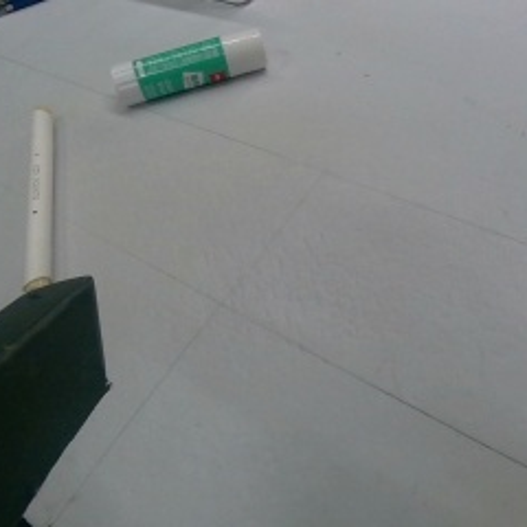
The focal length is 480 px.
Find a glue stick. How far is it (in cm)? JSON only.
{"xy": [198, 64], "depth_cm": 29.5}
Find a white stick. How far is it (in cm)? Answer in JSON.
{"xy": [42, 141], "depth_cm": 28.5}
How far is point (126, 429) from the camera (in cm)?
18.9
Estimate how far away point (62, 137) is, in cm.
30.2
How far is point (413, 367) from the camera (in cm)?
18.7
